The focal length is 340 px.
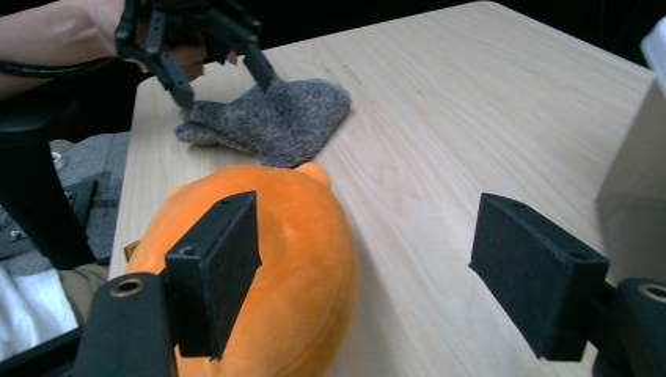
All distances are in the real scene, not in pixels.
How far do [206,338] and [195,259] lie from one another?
1.7 cm

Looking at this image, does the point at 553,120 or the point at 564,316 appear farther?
the point at 553,120

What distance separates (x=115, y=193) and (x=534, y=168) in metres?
1.48

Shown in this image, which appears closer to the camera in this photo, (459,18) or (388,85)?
(388,85)

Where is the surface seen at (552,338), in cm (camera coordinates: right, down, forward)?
(4.7, 3.2, 7.2)

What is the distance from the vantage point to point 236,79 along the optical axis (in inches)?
19.00

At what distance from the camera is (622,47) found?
131.0 cm

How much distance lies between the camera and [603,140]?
0.32m

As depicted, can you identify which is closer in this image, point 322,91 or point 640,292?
point 640,292

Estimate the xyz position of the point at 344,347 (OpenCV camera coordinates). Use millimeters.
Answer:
(7, 100, 214)

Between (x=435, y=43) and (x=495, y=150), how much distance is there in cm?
25.0

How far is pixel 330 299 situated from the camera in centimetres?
15.4

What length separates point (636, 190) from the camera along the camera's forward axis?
207 millimetres

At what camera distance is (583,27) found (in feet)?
4.46

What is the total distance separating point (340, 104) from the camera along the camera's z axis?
37.0 cm

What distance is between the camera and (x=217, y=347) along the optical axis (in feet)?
0.23

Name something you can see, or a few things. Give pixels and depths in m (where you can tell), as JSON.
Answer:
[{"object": "grey fuzzy cloth", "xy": [275, 118], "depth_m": 0.358}, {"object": "white handled lid", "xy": [636, 172], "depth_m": 0.210}, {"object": "orange plush toy", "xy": [267, 259]}]
